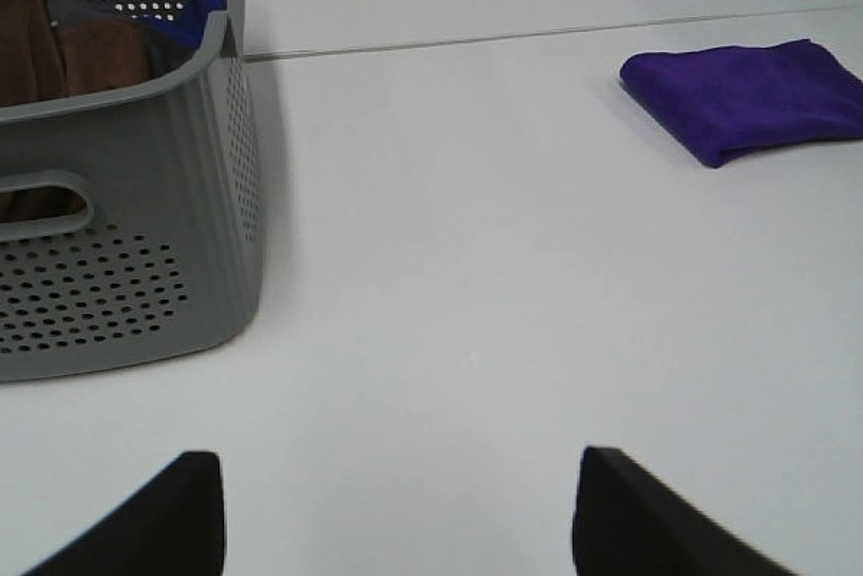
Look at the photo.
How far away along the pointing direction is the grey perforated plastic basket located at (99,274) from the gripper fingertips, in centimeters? 26.6 cm more.
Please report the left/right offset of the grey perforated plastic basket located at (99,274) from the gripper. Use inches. About 6.1 in left, I think.
